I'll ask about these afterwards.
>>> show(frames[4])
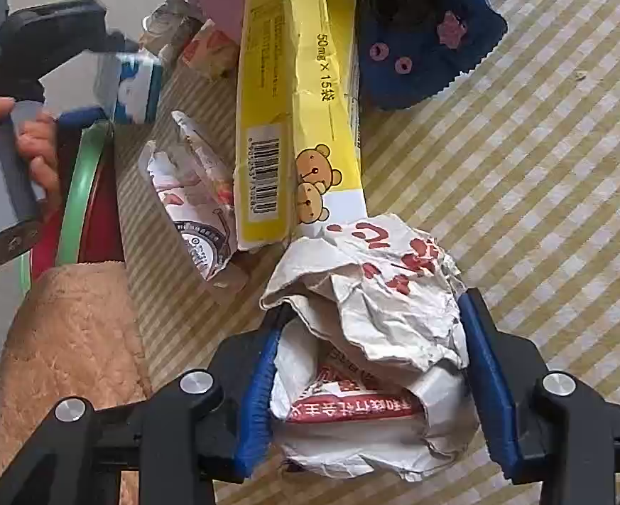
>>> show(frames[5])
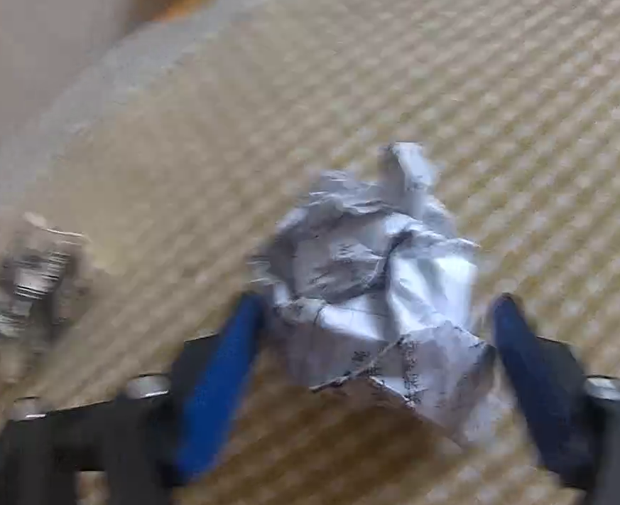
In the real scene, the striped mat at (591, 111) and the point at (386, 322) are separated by 12.5 cm, point to point.
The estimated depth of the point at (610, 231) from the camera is 12.8 cm.
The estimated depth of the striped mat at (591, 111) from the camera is 14.1 cm.
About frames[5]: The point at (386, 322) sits 9.9 cm from the camera.
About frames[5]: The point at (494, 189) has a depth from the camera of 14.6 cm.
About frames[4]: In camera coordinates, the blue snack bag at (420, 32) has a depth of 14.5 cm.
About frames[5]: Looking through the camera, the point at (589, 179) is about 13.5 cm away.
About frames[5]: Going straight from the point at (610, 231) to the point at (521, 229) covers 3.4 cm.
